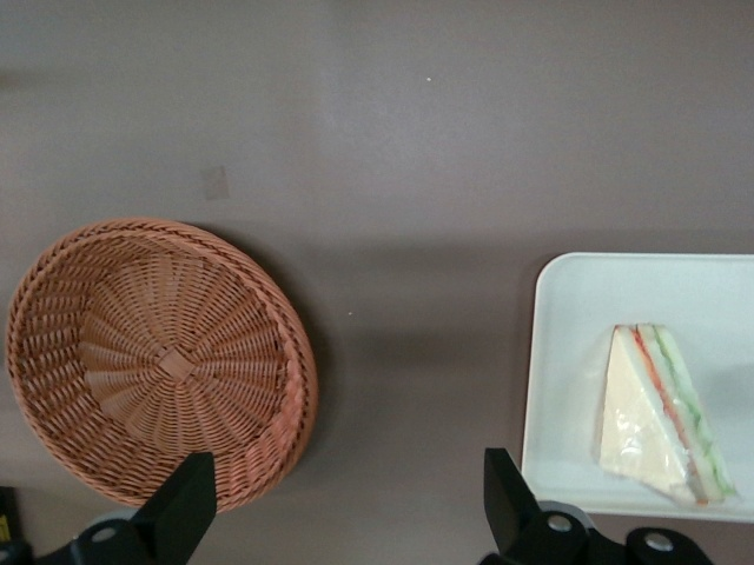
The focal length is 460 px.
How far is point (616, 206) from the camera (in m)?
0.403
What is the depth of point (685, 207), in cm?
39.9
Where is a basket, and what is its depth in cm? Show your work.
Location: (156, 347)
Edges: (8, 354), (315, 371)
Span in the image = √((315 - 8)² + (371 - 354)²) = 307 px
Physical span ≈ 29.0 cm
Depth = focal length · physical span / span in the image = 460 · 29.0 / 307 = 43.5 cm
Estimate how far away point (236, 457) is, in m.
0.469
